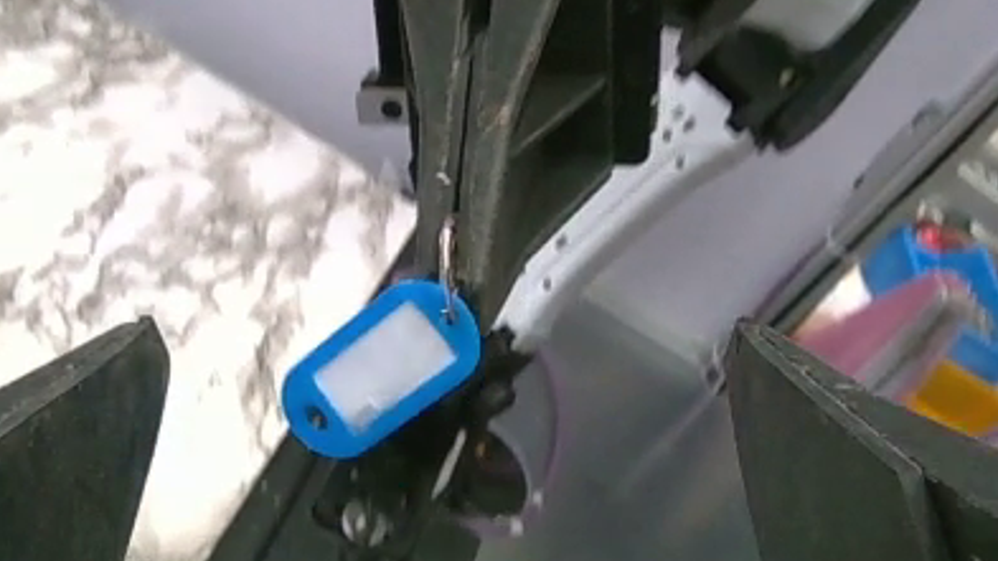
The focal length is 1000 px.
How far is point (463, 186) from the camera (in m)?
0.19
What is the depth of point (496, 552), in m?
0.69
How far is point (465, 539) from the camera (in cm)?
68.7
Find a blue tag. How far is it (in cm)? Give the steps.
Position in the image: (410, 351)
Endpoints: (300, 440), (463, 303)
Apparent span = √((463 − 300)² + (440 − 303)²) = 213 px
True span ≈ 4.0 cm
Distance from the camera = focal length × true span / apparent span = 1000 × 4.0 / 213 = 18.8 cm
